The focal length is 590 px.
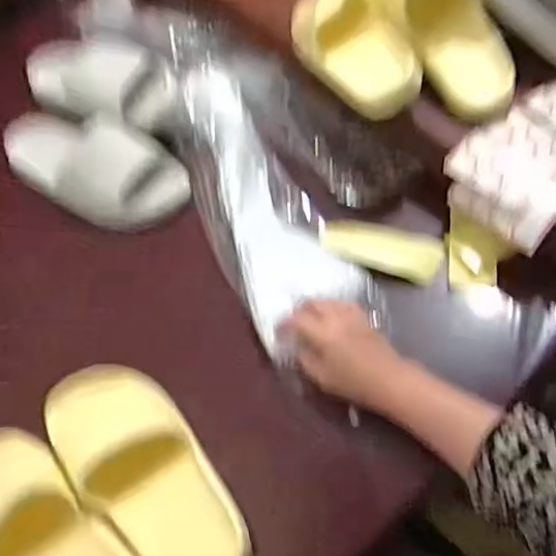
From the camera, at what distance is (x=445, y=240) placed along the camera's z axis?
0.653m

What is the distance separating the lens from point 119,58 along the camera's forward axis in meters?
0.815

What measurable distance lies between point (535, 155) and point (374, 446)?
357mm

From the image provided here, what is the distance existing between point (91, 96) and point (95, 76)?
2.5cm

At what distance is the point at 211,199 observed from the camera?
0.739 metres

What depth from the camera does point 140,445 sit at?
53.5 centimetres

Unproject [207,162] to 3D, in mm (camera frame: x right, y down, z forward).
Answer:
(-82, -142, 767)

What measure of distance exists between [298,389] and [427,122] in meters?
0.351

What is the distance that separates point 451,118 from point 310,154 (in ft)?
0.572

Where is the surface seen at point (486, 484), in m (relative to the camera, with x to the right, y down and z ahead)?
(0.169, 0.168, 0.446)

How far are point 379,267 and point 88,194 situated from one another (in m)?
0.358

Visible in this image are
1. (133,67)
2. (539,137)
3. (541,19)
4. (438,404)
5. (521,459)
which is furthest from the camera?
(133,67)

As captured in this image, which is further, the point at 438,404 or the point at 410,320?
the point at 410,320

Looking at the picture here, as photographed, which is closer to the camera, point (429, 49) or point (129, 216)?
point (429, 49)

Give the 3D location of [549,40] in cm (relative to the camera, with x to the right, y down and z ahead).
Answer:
(33.1, -28.9, 68.5)

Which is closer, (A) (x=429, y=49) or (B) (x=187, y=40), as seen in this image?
(A) (x=429, y=49)

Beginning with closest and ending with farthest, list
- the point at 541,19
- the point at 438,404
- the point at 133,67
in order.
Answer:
the point at 438,404, the point at 541,19, the point at 133,67

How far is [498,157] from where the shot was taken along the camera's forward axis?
0.616 m

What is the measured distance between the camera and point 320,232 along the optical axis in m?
0.672

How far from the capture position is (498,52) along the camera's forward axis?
0.657 metres

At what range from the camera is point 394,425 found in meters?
0.526

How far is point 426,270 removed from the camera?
62.7cm

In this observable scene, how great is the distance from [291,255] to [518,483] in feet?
1.117
